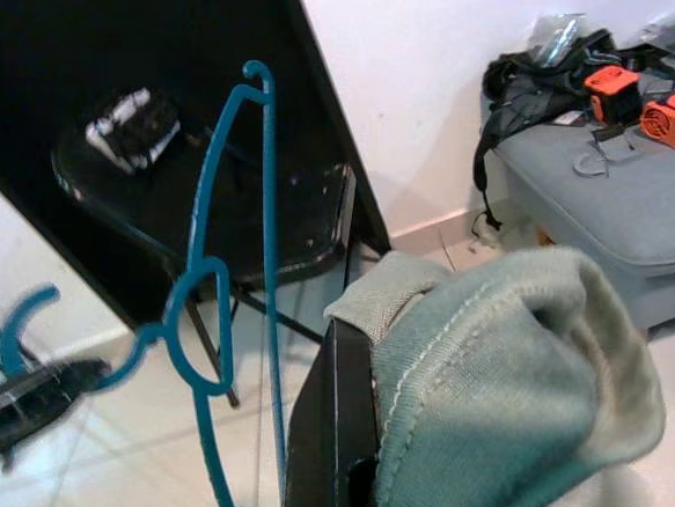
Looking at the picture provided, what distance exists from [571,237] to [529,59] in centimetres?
40.0

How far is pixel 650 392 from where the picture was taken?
0.111 metres

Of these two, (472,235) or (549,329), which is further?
(472,235)

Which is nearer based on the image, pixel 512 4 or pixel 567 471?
pixel 567 471

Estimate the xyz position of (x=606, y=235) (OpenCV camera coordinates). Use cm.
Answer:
(41.6, -2.8, 73.0)

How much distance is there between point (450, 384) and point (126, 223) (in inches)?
32.33

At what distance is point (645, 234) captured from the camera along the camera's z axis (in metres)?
0.688

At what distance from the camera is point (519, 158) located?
92.0 cm

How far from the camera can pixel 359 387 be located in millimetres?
78

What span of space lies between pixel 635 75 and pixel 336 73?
56.1 cm

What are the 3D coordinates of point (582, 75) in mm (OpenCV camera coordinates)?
(475, -344, 907)

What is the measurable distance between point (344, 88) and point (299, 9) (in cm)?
19.3

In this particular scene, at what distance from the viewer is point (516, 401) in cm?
6.9

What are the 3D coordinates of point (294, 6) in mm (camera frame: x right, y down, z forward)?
(-83, -480, 901)

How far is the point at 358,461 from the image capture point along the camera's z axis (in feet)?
0.215

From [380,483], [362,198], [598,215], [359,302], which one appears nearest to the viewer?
[380,483]

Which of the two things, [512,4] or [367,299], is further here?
[512,4]

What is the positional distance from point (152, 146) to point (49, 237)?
19.31 inches

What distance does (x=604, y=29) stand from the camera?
3.118 feet

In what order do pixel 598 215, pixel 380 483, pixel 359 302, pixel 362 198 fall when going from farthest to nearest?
1. pixel 362 198
2. pixel 598 215
3. pixel 359 302
4. pixel 380 483

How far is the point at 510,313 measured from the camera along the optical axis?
0.237ft

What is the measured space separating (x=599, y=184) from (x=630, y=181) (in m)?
0.044

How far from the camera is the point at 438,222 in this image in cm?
126.5
